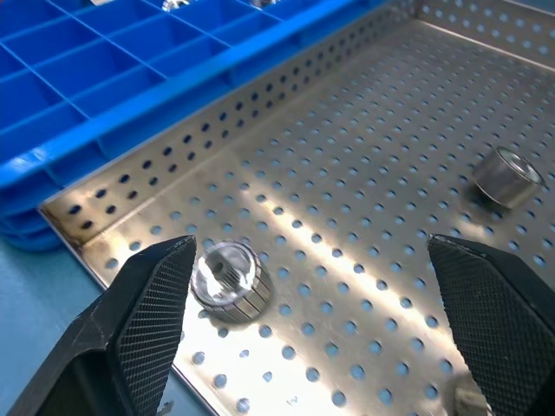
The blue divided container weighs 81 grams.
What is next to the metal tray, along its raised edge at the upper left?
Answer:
A blue plastic container divided into compartments is next to it.
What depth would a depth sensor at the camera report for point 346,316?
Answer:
approx. 0.192m
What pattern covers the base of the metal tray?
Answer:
It is covered with rows of small round holes.
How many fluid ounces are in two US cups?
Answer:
16 fluid ounces
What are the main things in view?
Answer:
Metal tray, small metal cylinders, blue divided container, black gripper fingers
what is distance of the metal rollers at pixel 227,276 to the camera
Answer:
approx. 0.174m
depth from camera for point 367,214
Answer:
approx. 0.235m
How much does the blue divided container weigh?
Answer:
The blue divided container weighs 81 grams.
